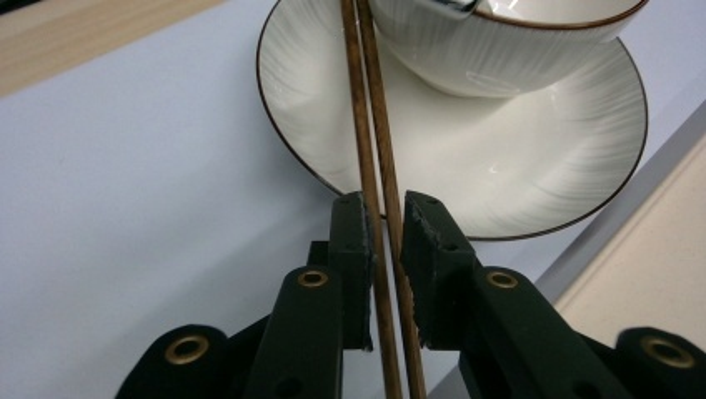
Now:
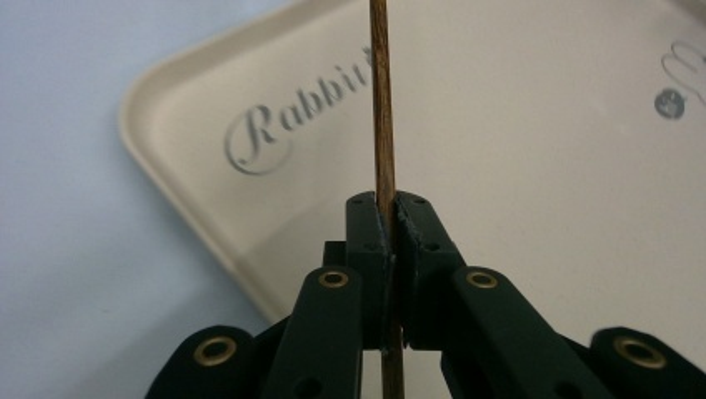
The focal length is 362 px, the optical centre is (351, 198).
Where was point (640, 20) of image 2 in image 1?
out of view
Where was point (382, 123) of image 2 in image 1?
moved
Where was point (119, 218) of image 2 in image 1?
out of view
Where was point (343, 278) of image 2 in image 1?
on the gripper
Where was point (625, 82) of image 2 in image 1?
out of view
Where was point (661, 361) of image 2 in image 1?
on the gripper
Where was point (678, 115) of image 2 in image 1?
out of view
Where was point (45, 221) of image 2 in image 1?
out of view
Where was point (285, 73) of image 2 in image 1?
out of view
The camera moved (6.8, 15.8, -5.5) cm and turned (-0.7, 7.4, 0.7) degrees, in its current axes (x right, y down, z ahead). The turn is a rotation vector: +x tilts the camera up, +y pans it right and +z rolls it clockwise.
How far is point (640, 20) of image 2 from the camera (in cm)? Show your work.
Match in image 1: out of view, so can't triangulate
Depth: about 26.5 cm
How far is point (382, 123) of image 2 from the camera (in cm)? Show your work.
Match in image 1: it moved, so can't triangulate
Depth: about 10.9 cm
